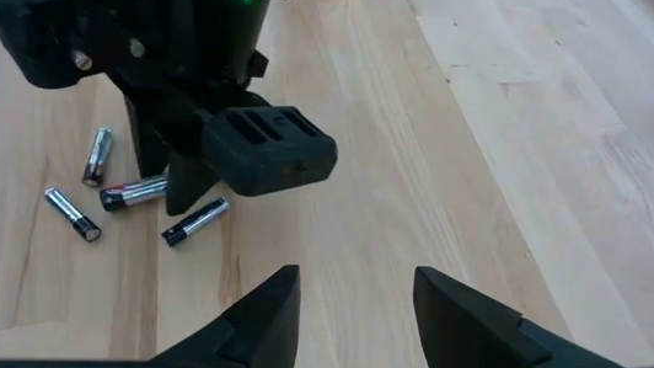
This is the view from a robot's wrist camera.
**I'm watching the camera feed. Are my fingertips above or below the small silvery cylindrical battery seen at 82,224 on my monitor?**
below

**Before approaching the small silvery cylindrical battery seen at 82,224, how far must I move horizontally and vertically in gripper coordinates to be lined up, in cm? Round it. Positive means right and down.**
-15, 4

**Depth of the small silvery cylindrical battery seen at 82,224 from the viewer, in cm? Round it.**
23

